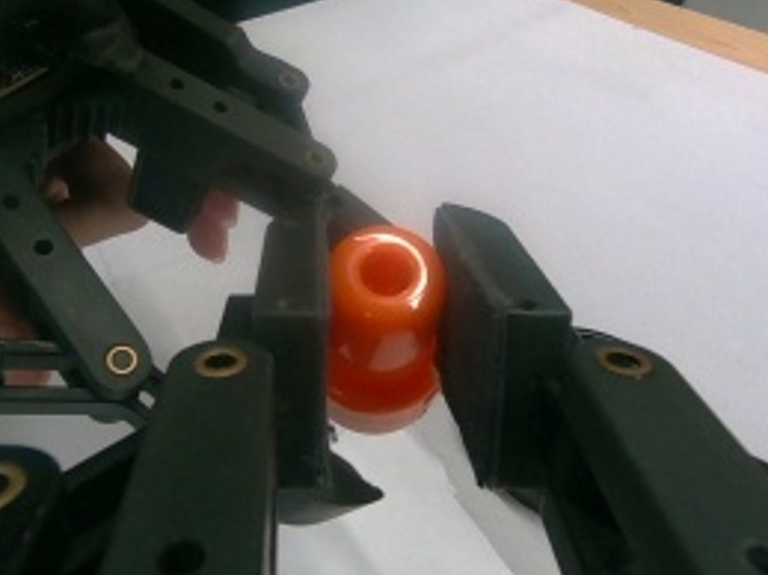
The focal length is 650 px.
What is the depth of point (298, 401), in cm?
7.4
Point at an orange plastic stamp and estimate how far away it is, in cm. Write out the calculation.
Location: (384, 262)
Opposite edges: (386, 226), (386, 431)
Size in the image = 431 - 226 = 205 px
Physical size: about 3.1 cm
Depth = focal length * physical size / size in the image = 650 * 3.1 / 205 = 9.8 cm
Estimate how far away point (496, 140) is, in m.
0.353
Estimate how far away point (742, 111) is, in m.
0.354
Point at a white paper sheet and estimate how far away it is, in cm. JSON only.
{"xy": [725, 205], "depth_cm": 29.5}
